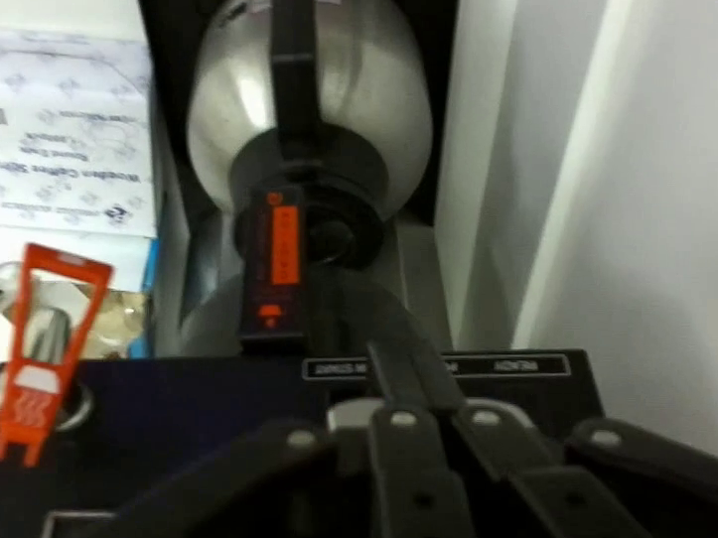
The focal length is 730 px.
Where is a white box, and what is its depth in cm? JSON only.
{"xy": [48, 89], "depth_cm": 50.6}
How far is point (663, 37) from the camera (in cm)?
32.7
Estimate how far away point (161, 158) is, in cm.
57.8
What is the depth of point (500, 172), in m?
0.593
